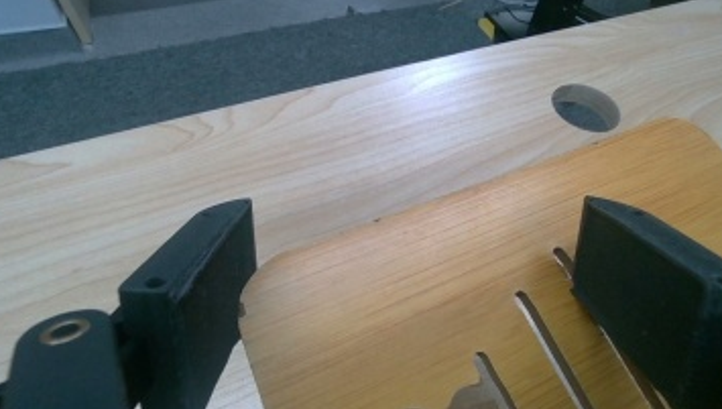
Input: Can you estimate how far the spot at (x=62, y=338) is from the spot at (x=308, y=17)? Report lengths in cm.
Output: It's about 141.9 cm.
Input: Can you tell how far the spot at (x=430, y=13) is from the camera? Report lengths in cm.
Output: Depth: 140.0 cm.
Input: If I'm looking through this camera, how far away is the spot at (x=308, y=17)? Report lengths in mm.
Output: About 1345 mm from the camera.
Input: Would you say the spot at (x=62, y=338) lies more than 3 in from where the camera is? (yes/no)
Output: No.
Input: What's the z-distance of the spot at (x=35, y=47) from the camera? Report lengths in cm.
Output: Looks like 118.2 cm.
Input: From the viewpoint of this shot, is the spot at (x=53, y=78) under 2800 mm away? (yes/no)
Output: Yes.
